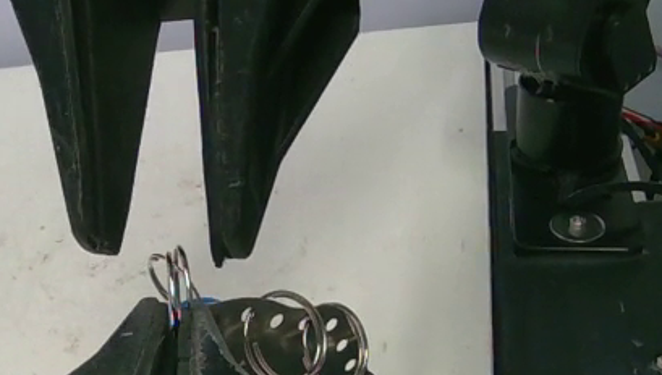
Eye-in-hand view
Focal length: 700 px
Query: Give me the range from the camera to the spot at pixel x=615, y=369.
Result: Approx. 0.378 m
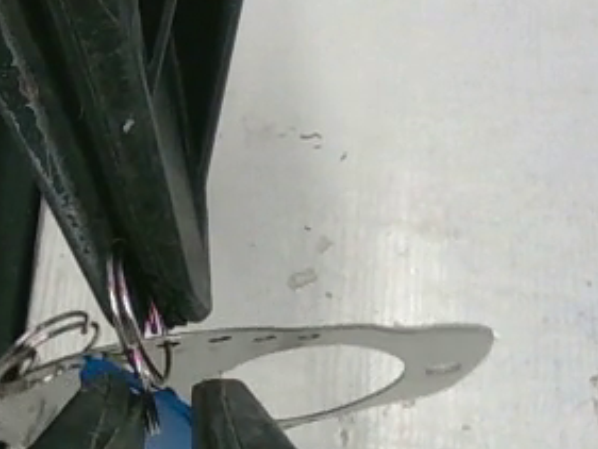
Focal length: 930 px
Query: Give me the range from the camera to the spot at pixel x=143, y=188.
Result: Approx. 0.137 m
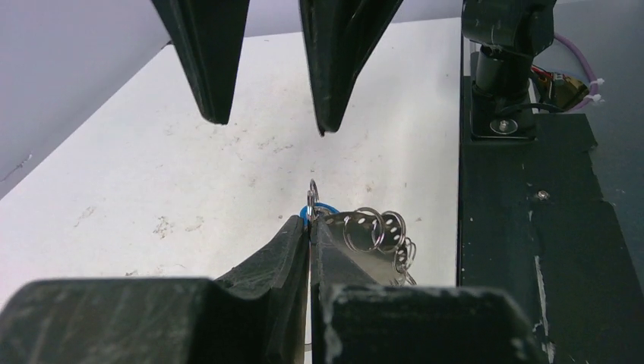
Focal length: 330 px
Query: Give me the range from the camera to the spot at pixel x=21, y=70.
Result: Approx. 0.592 m
